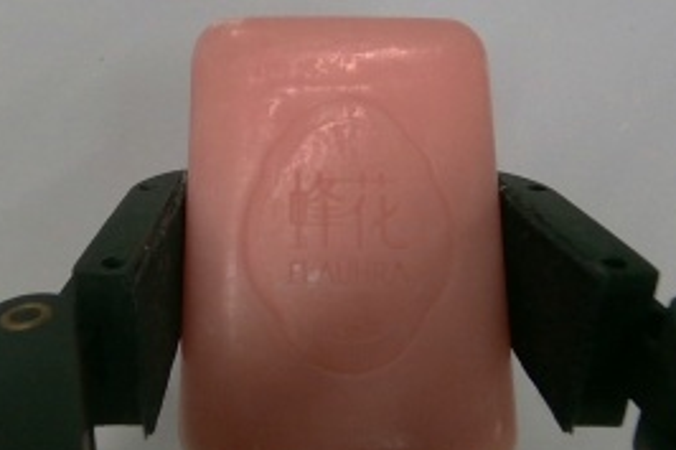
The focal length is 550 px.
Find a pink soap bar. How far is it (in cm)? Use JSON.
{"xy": [349, 377], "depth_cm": 8.1}
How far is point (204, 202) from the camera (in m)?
0.087
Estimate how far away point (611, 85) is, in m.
0.148
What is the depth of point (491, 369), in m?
0.082
